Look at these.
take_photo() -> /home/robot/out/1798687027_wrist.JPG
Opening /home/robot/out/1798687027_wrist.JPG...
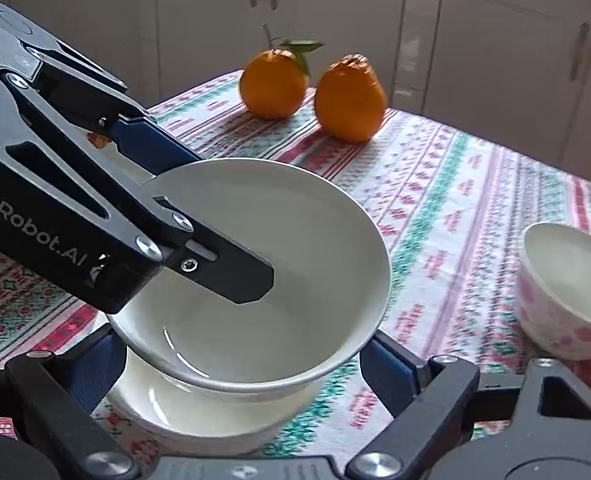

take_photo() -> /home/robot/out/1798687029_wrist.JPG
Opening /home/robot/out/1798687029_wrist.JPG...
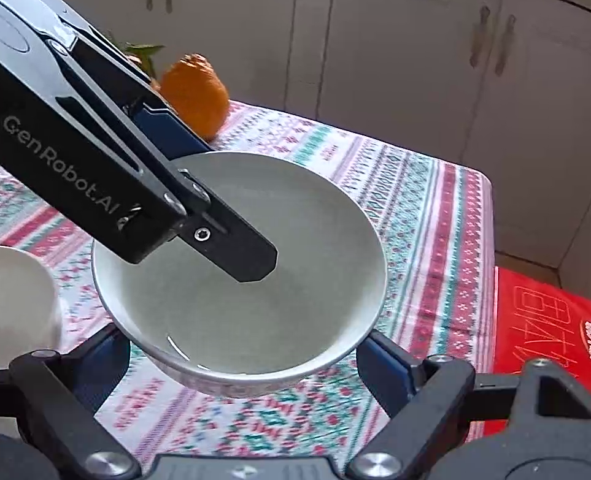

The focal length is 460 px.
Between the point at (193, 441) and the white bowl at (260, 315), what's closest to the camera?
the white bowl at (260, 315)
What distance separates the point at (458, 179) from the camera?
49.5 cm
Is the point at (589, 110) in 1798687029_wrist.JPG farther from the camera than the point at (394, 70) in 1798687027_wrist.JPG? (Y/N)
N
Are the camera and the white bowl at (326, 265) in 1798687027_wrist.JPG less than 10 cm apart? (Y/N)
N
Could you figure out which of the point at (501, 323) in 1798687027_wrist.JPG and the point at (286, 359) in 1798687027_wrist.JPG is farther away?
the point at (501, 323) in 1798687027_wrist.JPG
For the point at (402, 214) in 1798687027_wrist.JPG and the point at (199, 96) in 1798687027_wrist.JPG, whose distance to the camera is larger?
the point at (199, 96) in 1798687027_wrist.JPG
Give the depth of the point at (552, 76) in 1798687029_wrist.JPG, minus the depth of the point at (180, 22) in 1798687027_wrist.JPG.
-34.8 cm
